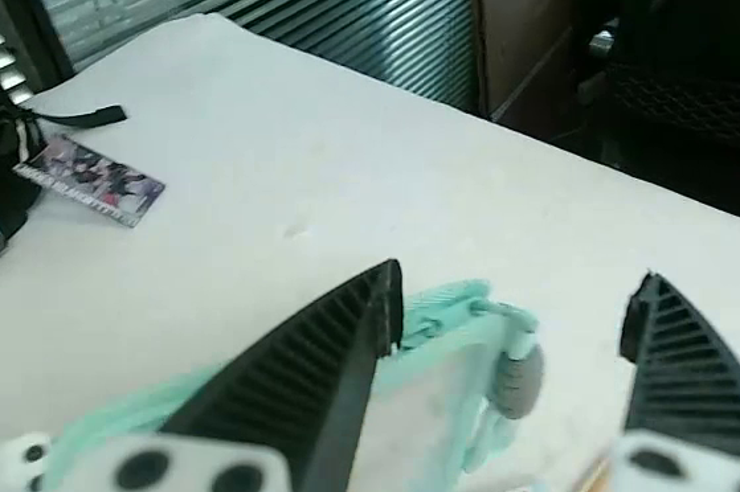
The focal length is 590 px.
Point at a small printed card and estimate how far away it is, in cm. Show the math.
Position in the image: (93, 184)
Opposite edges: (39, 154), (149, 207)
Span in the image = √((149 − 39)² + (207 − 154)²) = 122 px
True span ≈ 9.9 cm
Depth = focal length × true span / span in the image = 590 × 9.9 / 122 = 47.9 cm
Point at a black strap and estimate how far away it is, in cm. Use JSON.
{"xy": [73, 118], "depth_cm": 55.8}
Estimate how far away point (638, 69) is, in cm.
80.1
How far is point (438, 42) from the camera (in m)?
1.232
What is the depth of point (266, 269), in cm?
44.0
